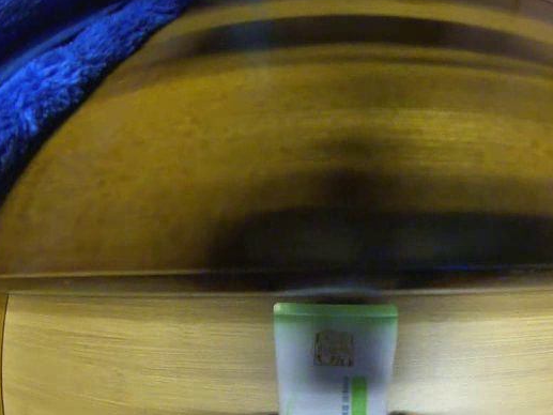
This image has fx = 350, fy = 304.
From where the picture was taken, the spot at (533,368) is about 5 in away.
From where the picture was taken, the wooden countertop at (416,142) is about 2 in away.
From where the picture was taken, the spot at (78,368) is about 6 in away.
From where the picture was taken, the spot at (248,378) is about 6 in away.
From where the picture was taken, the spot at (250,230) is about 2 in away.
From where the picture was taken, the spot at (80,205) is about 2 in away.
